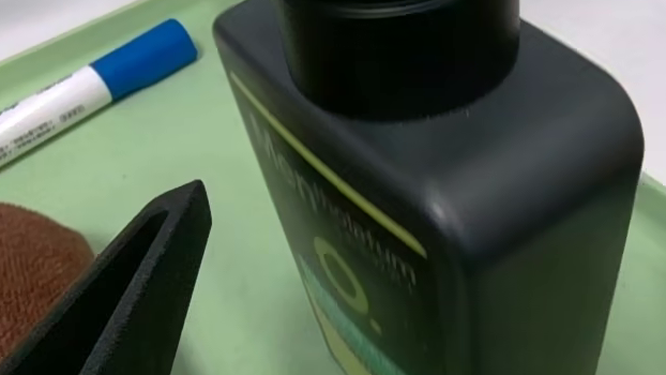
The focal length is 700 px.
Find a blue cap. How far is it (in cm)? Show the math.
Location: (155, 55)
Edge pixels: (105, 83), (188, 35)
Span in pixels = sqrt((188 - 105)^2 + (83 - 35)^2) = 96 px
Real span: about 3.7 cm
Distance = focal length * real span / span in pixels = 700 * 3.7 / 96 = 27.0 cm
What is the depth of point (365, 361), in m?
0.14
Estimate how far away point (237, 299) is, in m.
0.20
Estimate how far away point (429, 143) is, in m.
0.09
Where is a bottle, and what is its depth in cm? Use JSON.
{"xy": [445, 135], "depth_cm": 8.5}
